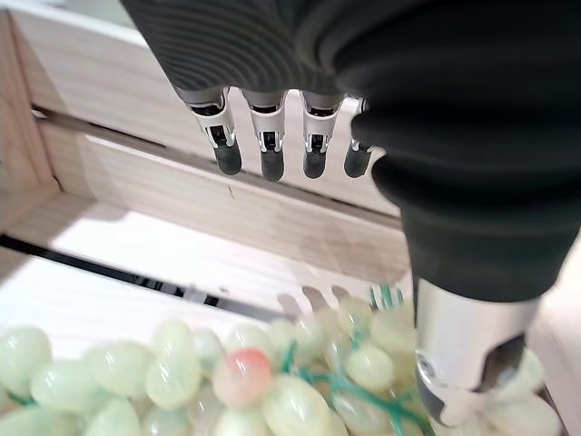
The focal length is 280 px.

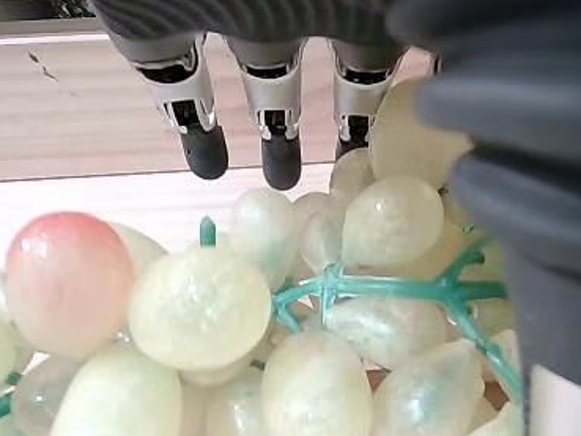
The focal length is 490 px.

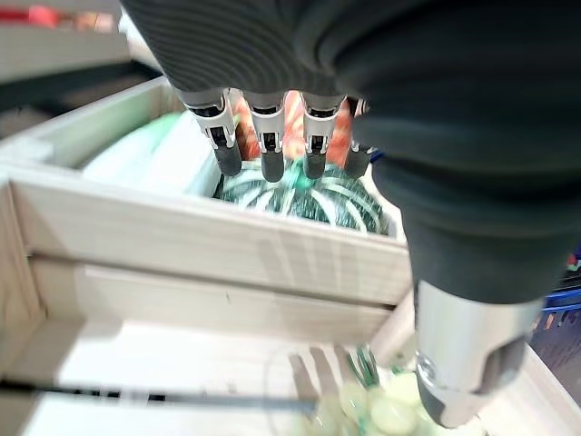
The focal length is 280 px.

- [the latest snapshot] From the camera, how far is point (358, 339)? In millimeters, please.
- The camera is 325 millimeters from point (358, 339).
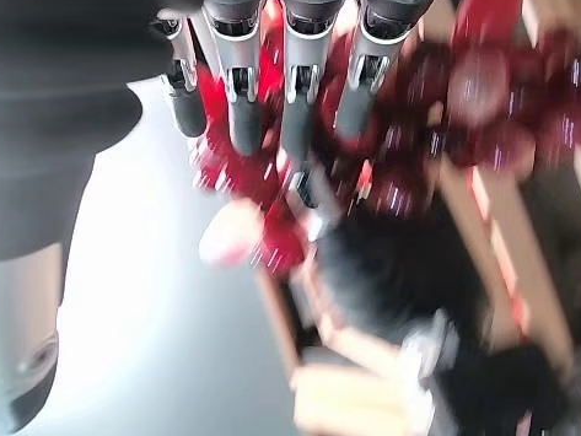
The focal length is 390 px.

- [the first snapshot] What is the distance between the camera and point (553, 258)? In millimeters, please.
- Close to 53 millimeters.
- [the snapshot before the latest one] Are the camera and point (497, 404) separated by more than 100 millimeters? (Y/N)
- Y.
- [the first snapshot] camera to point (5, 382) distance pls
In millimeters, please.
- About 115 millimeters.
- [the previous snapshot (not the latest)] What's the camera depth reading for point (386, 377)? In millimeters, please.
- I'd say 284 millimeters.
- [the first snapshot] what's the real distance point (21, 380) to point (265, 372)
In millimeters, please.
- Roughly 105 millimeters.
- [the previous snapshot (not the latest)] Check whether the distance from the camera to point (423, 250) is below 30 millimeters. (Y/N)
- N.
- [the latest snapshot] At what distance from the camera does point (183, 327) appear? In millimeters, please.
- 928 millimeters from the camera.
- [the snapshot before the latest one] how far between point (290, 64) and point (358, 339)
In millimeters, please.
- They're about 310 millimeters apart.
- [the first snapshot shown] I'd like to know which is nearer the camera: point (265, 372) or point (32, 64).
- Point (265, 372) sits closer.
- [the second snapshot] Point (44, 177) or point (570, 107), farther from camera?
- Point (44, 177), it's more distant.
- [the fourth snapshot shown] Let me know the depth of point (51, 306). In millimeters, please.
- Roughly 68 millimeters.
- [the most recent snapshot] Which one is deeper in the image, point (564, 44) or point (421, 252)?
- That would be point (421, 252).
